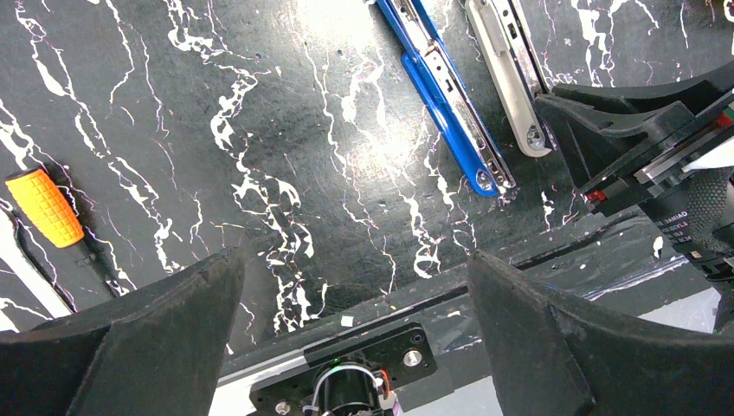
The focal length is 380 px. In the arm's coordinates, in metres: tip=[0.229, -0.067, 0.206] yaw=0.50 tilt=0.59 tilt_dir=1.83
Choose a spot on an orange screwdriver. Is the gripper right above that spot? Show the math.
Orange screwdriver: pixel (44, 205)
Going straight down, the gripper lands at: (322, 165)
Gap right in the picture ≈ -0.216 m
Gap up in the picture ≈ -0.022 m
Picture right, in the arm's axes = (cos(yaw), sin(yaw)) = (cos(0.50), sin(0.50)) = (0.878, 0.479)
Picture up, in the arm's axes = (-sin(yaw), cos(yaw)) = (-0.479, 0.878)
Move = gap right × picture right + gap up × picture up = -0.216 × (0.878, 0.479) + (-0.022) × (-0.479, 0.878) = (-0.179, -0.123) m
Goal = tip + move = (0.229, -0.067) + (-0.179, -0.123) = (0.050, -0.190) m
Distance to move = √((-0.179)² + (-0.123)²) = 0.217 m
Lined up (within 0.02 m)? 0.217 ≥ 0.02, so no
